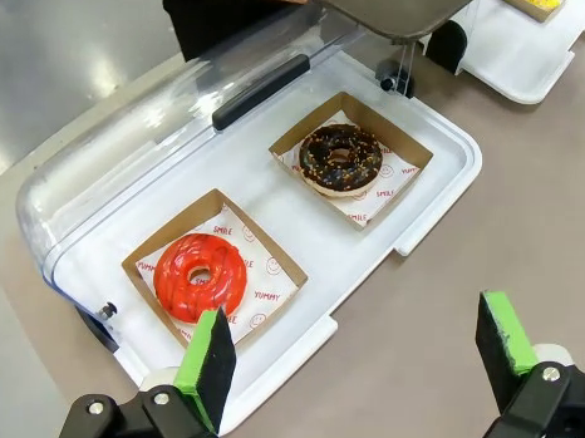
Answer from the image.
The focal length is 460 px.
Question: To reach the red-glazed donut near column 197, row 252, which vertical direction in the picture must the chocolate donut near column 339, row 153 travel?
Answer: down

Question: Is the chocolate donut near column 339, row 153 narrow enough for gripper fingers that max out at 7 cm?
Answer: no

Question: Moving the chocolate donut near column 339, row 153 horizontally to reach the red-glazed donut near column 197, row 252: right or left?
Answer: left

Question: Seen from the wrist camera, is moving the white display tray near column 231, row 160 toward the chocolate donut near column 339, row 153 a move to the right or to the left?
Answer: right

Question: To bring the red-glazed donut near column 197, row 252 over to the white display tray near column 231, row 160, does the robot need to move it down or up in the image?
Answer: up

